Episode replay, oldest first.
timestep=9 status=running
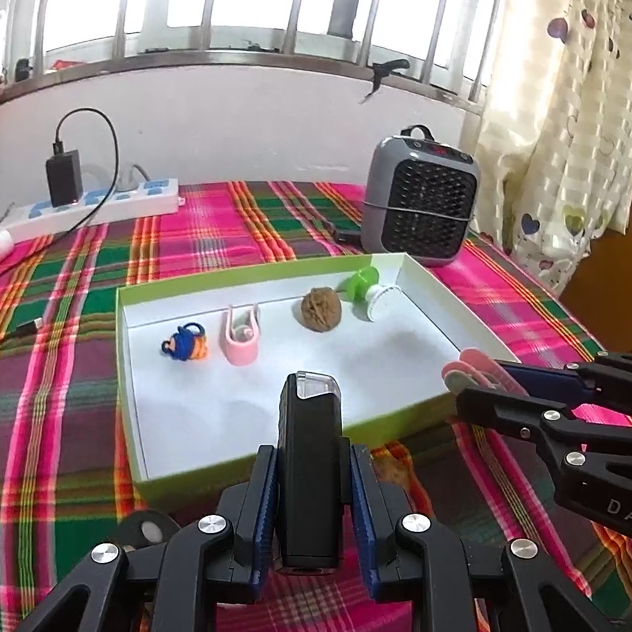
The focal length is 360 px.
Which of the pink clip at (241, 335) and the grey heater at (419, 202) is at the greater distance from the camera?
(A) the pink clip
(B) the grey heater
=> B
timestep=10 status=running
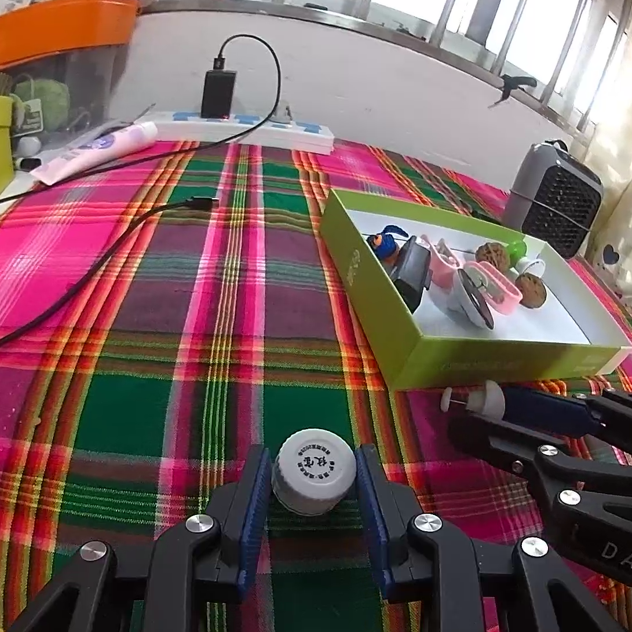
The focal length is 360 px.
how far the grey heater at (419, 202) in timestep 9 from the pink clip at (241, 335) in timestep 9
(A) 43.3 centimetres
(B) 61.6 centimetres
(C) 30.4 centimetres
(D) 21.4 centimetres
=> D
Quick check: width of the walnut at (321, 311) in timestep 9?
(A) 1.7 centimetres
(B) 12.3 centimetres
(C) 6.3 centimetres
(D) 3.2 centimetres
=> D
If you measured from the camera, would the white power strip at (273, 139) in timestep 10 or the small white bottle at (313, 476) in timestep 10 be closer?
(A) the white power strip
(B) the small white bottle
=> B
